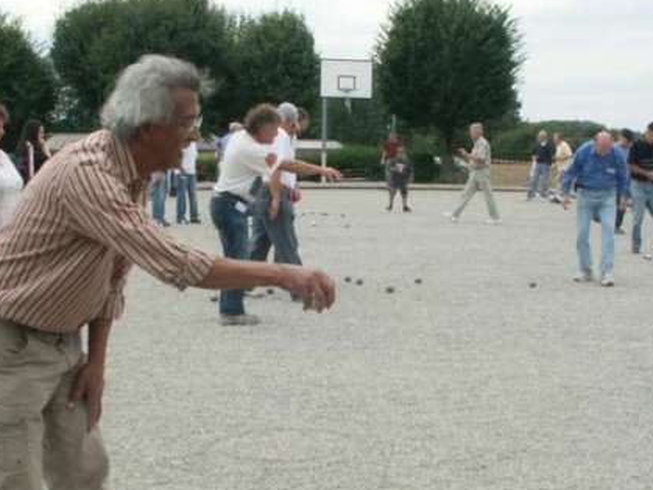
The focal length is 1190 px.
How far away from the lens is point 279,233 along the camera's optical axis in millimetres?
11970

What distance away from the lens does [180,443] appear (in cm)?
660

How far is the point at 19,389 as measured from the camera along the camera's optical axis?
143 inches

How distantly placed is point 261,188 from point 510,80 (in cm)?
4332

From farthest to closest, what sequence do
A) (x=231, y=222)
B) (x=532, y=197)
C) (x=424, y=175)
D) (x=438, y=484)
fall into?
1. (x=424, y=175)
2. (x=532, y=197)
3. (x=231, y=222)
4. (x=438, y=484)

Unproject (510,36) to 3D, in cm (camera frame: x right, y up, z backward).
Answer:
(813, 918, -5366)

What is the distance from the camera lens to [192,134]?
12.1ft

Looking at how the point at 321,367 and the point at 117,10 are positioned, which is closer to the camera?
the point at 321,367

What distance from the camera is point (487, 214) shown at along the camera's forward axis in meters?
28.6

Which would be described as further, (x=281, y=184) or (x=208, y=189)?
(x=208, y=189)

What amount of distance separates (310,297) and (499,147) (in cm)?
6641

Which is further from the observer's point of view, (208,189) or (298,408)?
(208,189)

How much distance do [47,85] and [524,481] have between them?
58593 millimetres

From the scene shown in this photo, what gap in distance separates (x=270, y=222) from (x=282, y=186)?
1.30ft

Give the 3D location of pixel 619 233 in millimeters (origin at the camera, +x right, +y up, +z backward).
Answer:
(5404, 206, -22143)

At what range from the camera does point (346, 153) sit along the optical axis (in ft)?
176

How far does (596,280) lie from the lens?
14522 mm

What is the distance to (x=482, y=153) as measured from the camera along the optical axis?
81.3 feet

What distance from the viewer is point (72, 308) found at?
364 centimetres

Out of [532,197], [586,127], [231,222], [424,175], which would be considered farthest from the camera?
[586,127]

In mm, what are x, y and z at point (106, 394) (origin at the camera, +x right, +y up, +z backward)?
(-1469, -993, -7840)

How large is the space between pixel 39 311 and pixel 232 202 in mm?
7732

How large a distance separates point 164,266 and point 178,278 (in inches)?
2.1
